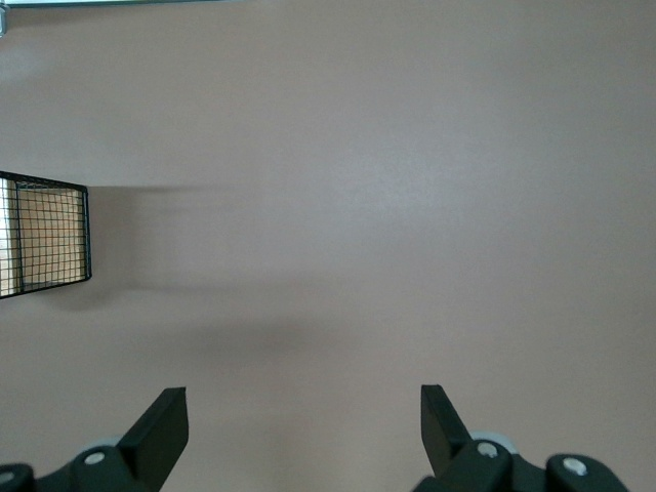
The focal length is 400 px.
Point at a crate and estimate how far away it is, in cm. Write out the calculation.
Pixel: (44, 212)
Endpoints: (45, 179), (45, 288)
Apparent span = 288 - 179 = 109 px
True span ~ 15.6 cm
Distance = focal length * true span / apparent span = 400 * 15.6 / 109 = 57.2 cm
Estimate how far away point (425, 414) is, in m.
0.141
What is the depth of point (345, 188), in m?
0.647
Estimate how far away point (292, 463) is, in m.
0.680
